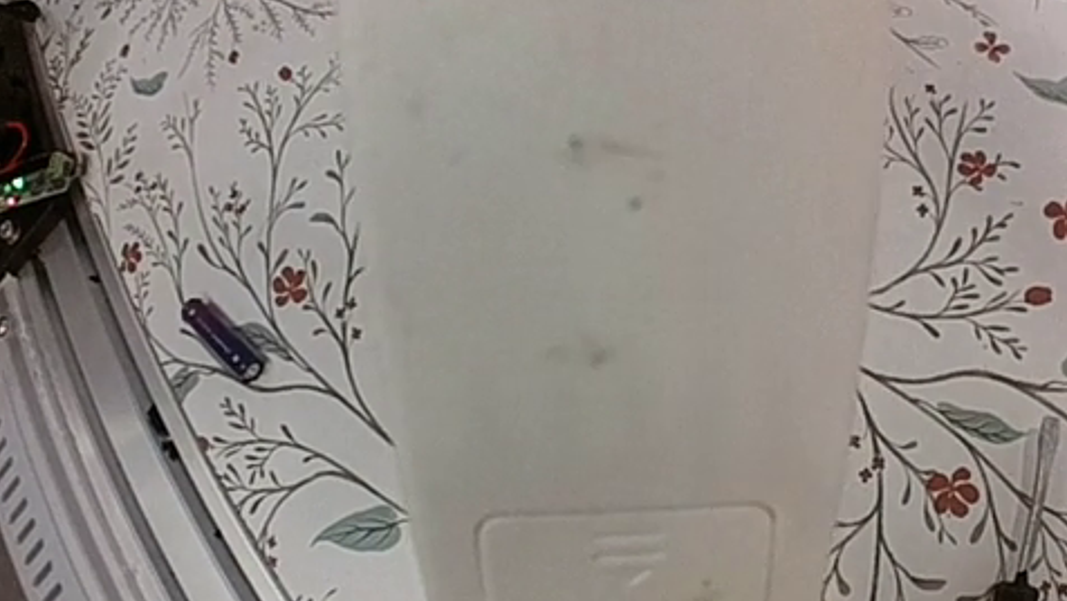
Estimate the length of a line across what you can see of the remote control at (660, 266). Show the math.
Actual span ≈ 3.6 cm
Opposite edges: (373, 266), (870, 266)
Span in pixels = 870 − 373 = 497 px
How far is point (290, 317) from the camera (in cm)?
26.1
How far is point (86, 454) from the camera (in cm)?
26.0
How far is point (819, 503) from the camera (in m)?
0.061
